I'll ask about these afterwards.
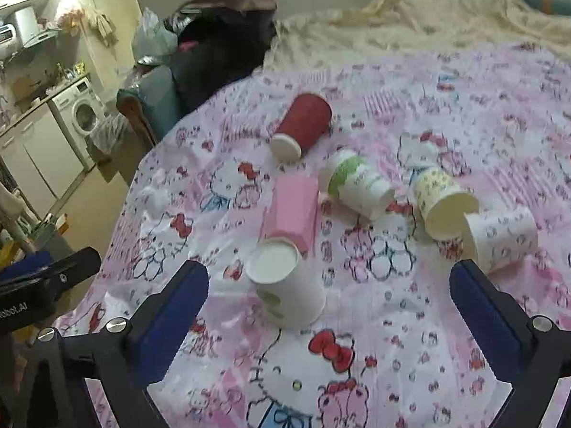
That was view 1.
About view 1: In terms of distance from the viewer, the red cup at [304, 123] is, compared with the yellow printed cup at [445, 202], farther.
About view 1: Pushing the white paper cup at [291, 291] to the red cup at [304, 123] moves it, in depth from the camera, farther
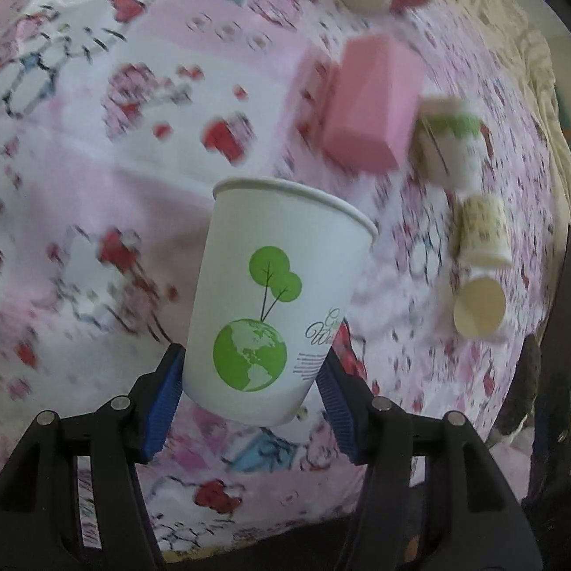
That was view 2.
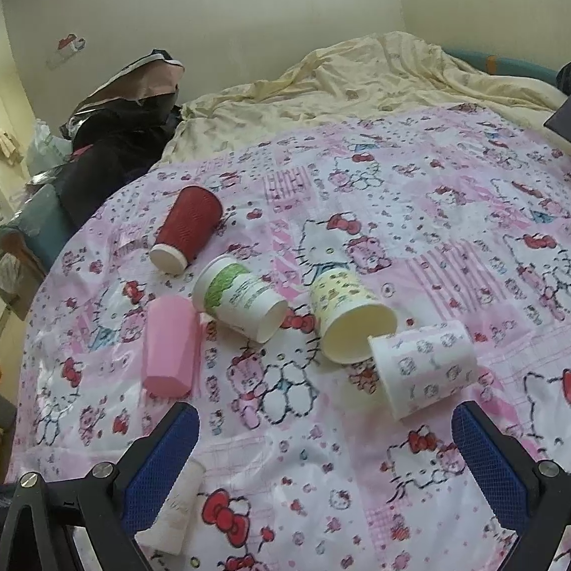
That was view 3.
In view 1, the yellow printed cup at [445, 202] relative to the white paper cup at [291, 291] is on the right.
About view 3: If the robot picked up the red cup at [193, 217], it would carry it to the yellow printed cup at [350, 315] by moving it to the right in the frame.
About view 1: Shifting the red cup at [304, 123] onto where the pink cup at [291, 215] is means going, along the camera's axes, 0.2 centimetres to the left, 14.4 centimetres down and 17.4 centimetres back.
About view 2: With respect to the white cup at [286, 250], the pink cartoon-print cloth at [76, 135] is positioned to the left in the frame.
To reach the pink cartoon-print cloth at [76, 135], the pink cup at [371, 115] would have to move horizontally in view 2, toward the left.
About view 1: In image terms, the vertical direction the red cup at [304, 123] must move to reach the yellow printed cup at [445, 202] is down.
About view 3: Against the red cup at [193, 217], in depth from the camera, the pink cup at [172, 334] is closer.
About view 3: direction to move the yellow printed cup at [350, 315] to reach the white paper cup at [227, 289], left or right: left
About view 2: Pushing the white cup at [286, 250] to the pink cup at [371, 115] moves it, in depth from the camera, farther
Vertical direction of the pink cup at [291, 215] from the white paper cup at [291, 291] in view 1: up
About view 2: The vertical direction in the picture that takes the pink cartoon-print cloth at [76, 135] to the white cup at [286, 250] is down.
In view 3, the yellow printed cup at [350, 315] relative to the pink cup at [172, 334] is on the right.
